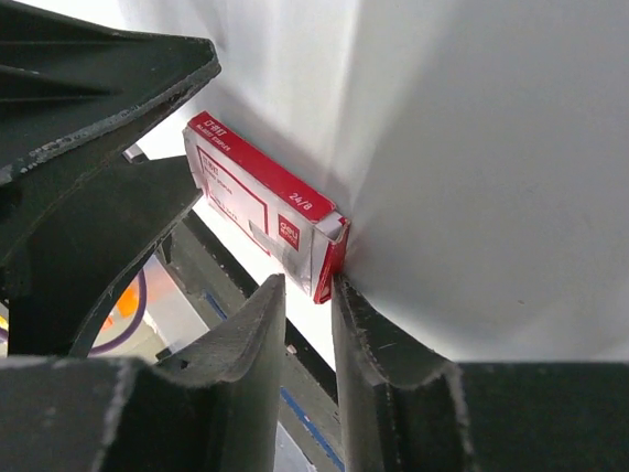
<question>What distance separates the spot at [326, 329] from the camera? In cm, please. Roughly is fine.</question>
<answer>18 centimetres</answer>
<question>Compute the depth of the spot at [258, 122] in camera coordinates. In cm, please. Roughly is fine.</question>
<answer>14 centimetres</answer>
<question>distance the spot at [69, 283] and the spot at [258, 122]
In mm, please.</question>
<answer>82 millimetres</answer>
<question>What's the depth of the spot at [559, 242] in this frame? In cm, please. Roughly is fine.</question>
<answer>8 centimetres</answer>
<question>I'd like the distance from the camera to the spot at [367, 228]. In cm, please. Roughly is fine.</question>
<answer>12 centimetres</answer>
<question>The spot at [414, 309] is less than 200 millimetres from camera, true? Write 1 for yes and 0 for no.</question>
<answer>1</answer>
